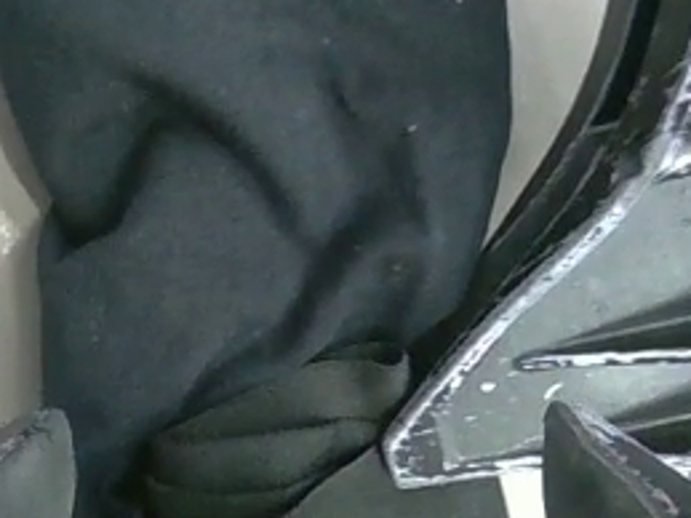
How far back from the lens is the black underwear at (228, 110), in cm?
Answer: 19.3 cm
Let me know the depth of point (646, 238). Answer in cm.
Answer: 18.3 cm
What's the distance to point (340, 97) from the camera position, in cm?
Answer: 21.1 cm
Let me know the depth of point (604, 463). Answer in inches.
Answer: 4.7 in
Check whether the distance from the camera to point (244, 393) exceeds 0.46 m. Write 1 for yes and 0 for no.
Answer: 0
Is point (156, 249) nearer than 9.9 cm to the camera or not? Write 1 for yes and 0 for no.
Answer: 0
